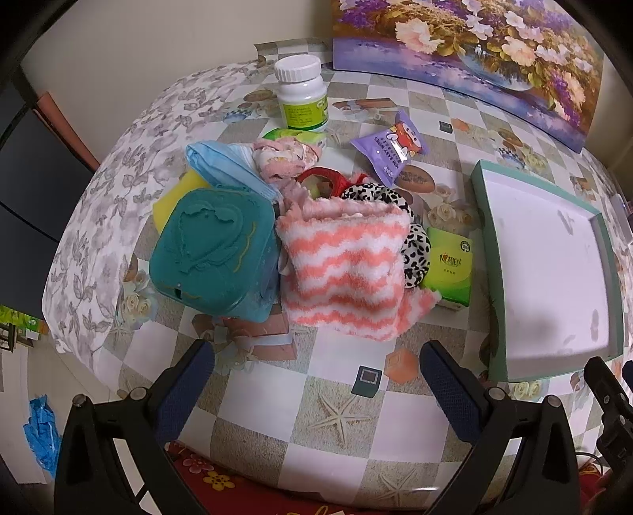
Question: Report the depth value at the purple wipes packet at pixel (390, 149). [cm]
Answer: 21.9 cm

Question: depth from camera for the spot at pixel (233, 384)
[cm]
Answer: 18.7 cm

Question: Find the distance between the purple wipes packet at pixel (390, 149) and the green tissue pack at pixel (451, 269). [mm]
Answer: 136 mm

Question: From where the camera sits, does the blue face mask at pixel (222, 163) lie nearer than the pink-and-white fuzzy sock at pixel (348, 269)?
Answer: no

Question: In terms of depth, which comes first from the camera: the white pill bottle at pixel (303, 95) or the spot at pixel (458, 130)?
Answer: the white pill bottle at pixel (303, 95)

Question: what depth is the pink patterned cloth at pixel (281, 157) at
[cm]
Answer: 18.4 cm

